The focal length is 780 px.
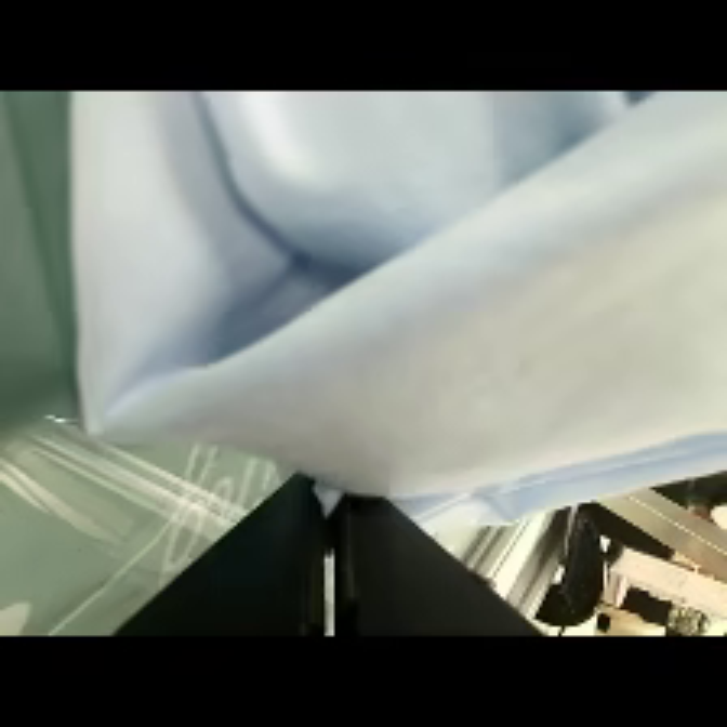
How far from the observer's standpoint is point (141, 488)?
0.186 meters
